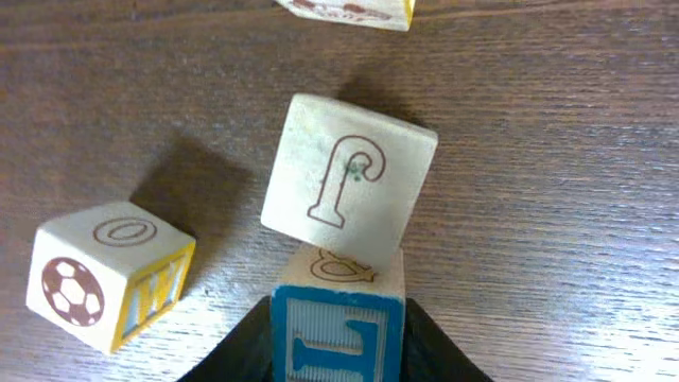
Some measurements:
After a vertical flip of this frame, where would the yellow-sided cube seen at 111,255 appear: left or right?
left
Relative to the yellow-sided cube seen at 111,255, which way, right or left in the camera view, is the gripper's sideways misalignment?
right
